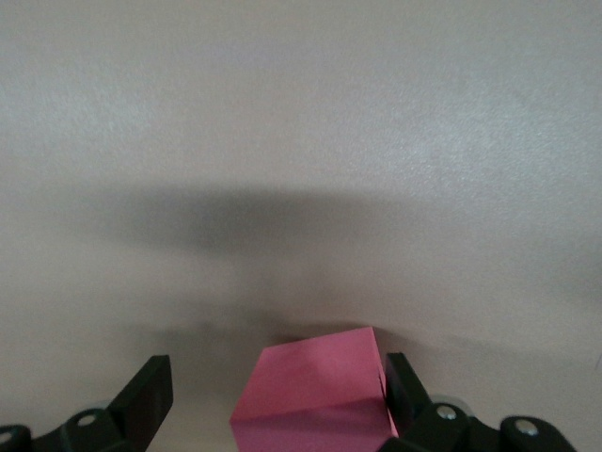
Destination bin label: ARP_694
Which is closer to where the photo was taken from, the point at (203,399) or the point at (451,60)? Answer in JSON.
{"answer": "point at (451,60)"}
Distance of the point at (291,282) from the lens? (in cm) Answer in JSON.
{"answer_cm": 18.3}
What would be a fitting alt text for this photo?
A pink block sits by the right-hand finger of an open black gripper above a plain pale surface.
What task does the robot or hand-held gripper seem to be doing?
Picking up or placing a block
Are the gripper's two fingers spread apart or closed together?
The two fingers are spread apart.
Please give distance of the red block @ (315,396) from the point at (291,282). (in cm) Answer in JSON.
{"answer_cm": 6.1}
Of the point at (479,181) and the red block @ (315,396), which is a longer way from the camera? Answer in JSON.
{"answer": "point at (479,181)"}
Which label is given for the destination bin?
ARP_694
